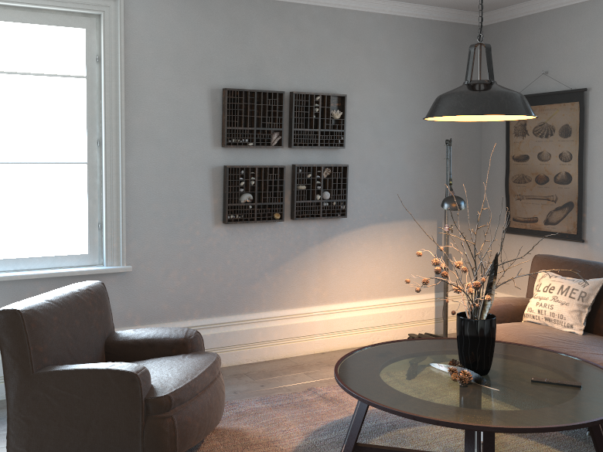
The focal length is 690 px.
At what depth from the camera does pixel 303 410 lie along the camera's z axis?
4.04 metres

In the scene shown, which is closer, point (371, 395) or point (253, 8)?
point (371, 395)

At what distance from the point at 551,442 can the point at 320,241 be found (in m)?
2.25

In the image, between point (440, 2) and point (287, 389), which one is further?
point (440, 2)

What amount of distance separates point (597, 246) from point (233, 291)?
2.67 metres

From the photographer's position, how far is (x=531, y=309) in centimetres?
451

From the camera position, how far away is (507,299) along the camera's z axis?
4.67 m

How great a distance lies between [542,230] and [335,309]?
174 centimetres

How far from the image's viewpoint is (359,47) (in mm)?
5331

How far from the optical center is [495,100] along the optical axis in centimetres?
289

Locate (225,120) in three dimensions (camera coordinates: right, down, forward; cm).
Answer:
(-53, -74, 476)

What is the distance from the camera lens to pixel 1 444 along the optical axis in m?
3.57

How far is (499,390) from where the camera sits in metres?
2.99

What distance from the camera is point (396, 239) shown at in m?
5.65

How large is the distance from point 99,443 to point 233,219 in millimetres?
2136

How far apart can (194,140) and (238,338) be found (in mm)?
1460

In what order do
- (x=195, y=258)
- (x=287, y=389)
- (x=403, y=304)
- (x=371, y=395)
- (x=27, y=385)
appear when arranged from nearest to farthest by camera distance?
(x=371, y=395) → (x=27, y=385) → (x=287, y=389) → (x=195, y=258) → (x=403, y=304)

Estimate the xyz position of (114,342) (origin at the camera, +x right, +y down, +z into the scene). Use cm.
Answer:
(-102, 64, 375)

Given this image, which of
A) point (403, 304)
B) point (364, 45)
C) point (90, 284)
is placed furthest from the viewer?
point (403, 304)

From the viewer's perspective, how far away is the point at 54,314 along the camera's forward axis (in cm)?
333

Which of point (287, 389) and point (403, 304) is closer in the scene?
point (287, 389)

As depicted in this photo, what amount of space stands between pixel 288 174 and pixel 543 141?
2.02 meters

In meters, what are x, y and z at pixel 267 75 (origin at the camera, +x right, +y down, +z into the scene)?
(-0.25, -1.10, 4.97)
